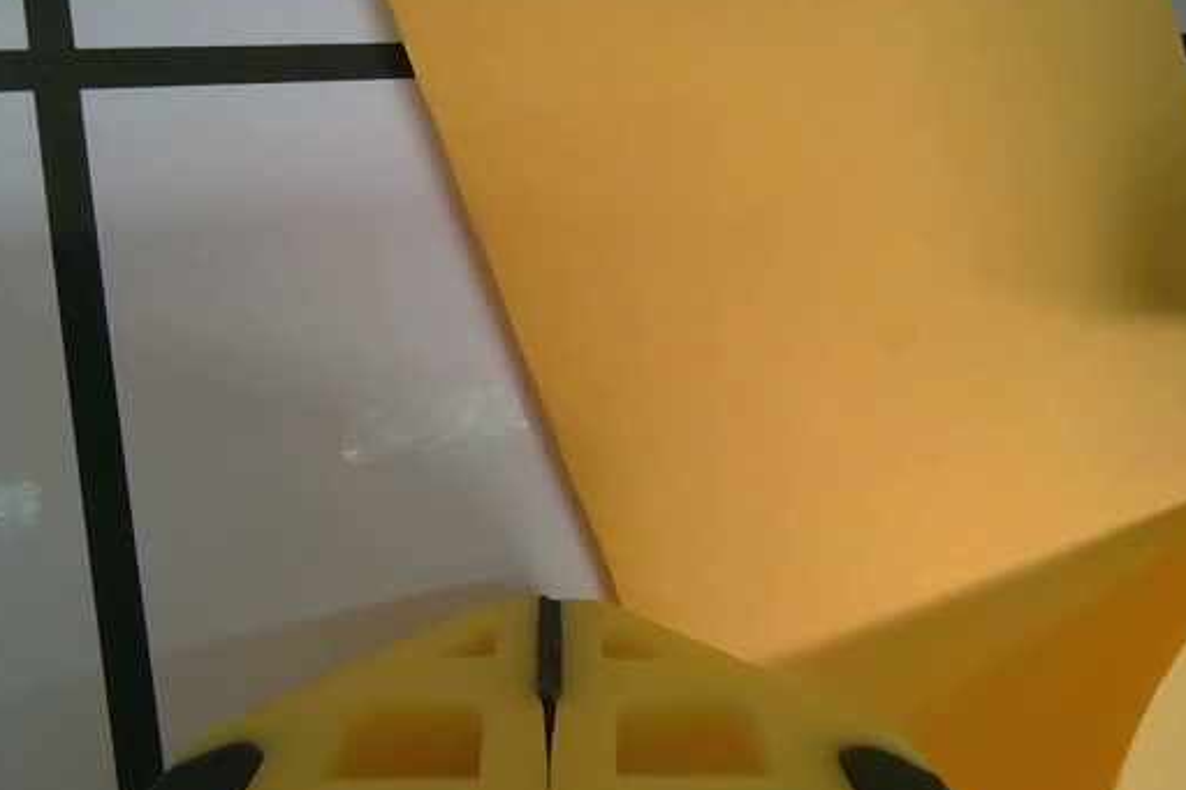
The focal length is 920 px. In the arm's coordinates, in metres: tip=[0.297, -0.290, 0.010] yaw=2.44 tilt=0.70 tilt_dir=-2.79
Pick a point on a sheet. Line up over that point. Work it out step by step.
Sheet: pixel (821, 216)
Where the gripper would land: (539, 638)
Offset right in the image ≈ 0.037 m
Offset up in the image ≈ 0.048 m
Image right, in the arm's axes = (cos(yaw), sin(yaw)) = (cos(2.44), sin(2.44)) = (-0.764, 0.645)
Image up, in the arm's axes = (-sin(yaw), cos(yaw)) = (-0.645, -0.764)
Move = offset right × image right + offset up × image up = 0.037 × (-0.764, 0.645) + 0.048 × (-0.645, -0.764) = (-0.059, -0.013) m
Target = tip + move = (0.297, -0.290) + (-0.059, -0.013) = (0.238, -0.303) m
Length of the move = √((-0.059)² + (-0.013)²) = 0.060 m
Lined up already (within 0.02 m)? 0.060 ≥ 0.02, so no
